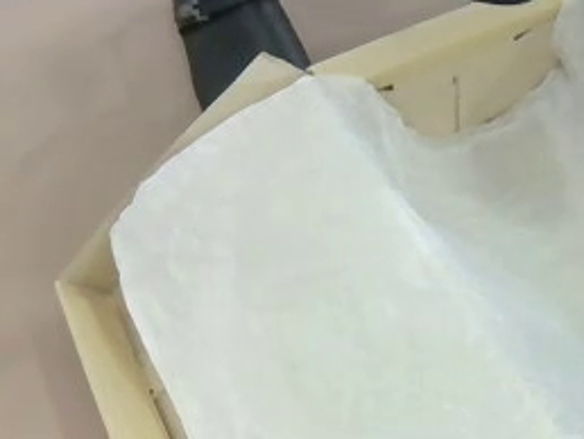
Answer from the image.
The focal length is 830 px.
<question>The spot at column 35, row 73 nearer to the lens than the spot at column 481, row 152? Write 1 for yes and 0 for no.</question>
<answer>0</answer>
<question>Which object has the greater depth, the spot at column 93, row 19 or the spot at column 41, row 247?</question>
<answer>spot at column 93, row 19</answer>
<question>Which of the spot at column 514, row 157 or the spot at column 16, row 293 is the shorter distance from the camera?</question>
<answer>spot at column 514, row 157</answer>
<question>Depth estimate for the spot at column 14, row 299, please. Measure in inches. Number only.</question>
<answer>25.1</answer>
<question>Using depth, how far is the spot at column 481, row 152 from the spot at column 35, row 73, in inches? Number only.</question>
<answer>18.6</answer>
